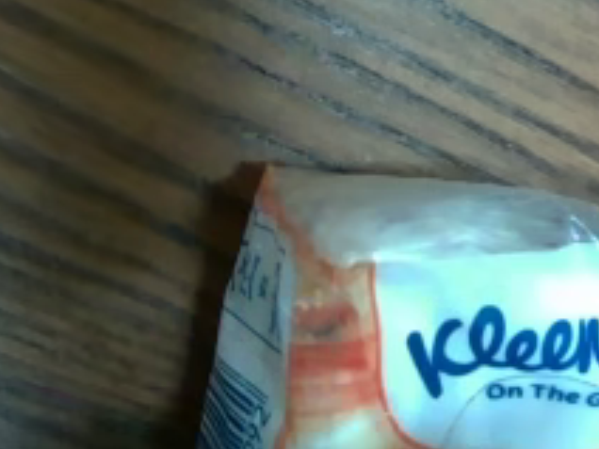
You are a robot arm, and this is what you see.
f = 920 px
<question>If I'm looking through this camera, how far away is the surface at <196, 405>?
A) 2.0 inches
B) 4.1 inches
C) 0.9 inches</question>
<answer>B) 4.1 inches</answer>
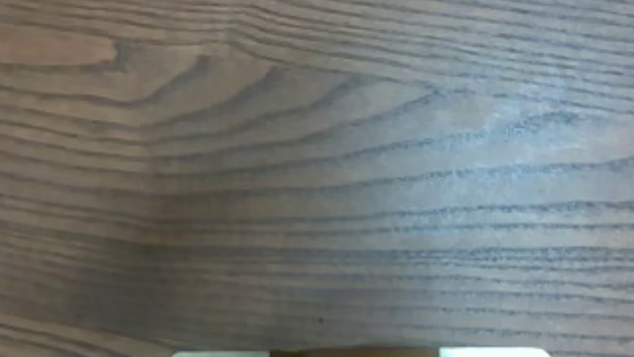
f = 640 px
<question>If I'm looking through this camera, how far away is the surface at <382, 308>?
A) 24.7 inches
B) 10.2 inches
C) 38.4 inches
D) 15.9 inches</question>
<answer>B) 10.2 inches</answer>
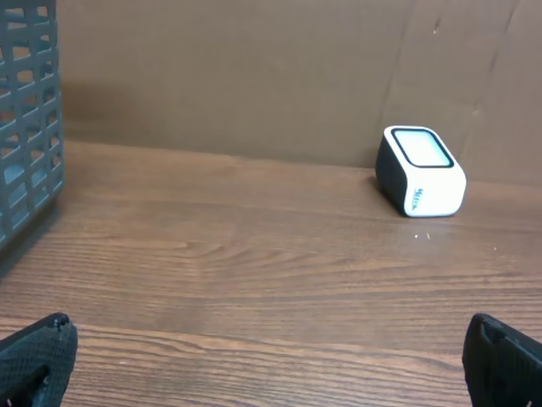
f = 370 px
<question>If I'm looking through this camera, how far away is the surface at <291, 24>?
A) 20.9 inches
B) 11.8 inches
C) 6.6 inches</question>
<answer>A) 20.9 inches</answer>
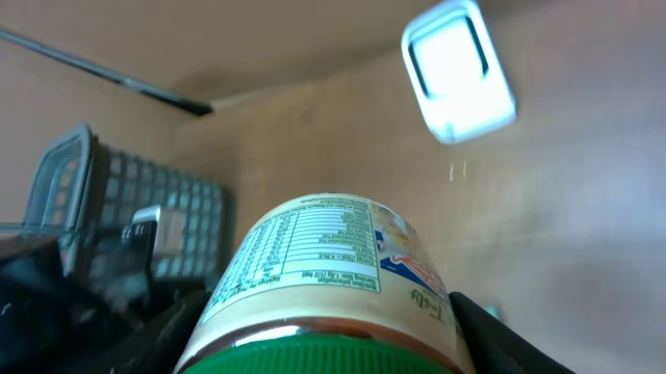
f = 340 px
<question>If I'm looking through this camera, how far away is the surface at <58, 42>?
A) 28.0 inches
B) 14.6 inches</question>
<answer>A) 28.0 inches</answer>
